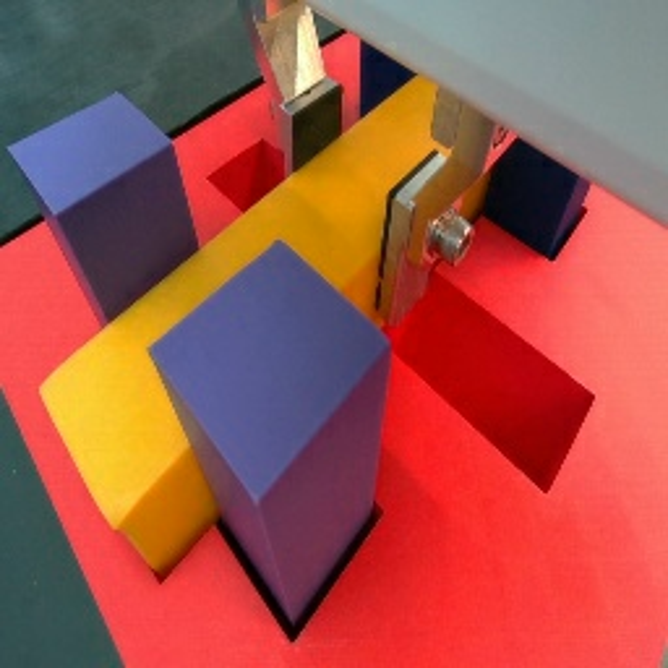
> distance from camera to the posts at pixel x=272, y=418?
6.2 centimetres
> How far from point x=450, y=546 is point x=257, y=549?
5.4 centimetres
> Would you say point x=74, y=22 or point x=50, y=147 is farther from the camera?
point x=74, y=22
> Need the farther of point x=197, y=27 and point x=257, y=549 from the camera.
point x=197, y=27
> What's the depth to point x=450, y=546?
10.7 centimetres
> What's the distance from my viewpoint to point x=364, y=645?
9.6 centimetres
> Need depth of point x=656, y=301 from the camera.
14.5 centimetres
